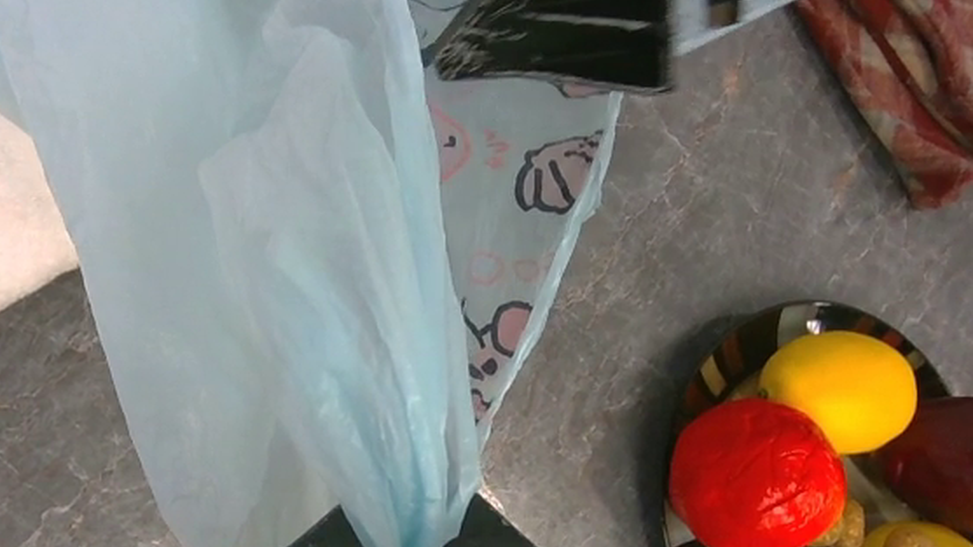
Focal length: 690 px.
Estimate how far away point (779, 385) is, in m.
0.35
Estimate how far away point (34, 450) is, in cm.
30.7
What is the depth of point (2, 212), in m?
0.28
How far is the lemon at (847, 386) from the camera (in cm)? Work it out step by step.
Actual span ≈ 7.3 cm
Edges: (790, 343), (903, 429)
Span in the image = √((903 − 790)² + (429 − 343)²) = 142 px
Depth = focal length × actual span ÷ span in the image = 690 × 7.3 ÷ 142 = 35.5 cm
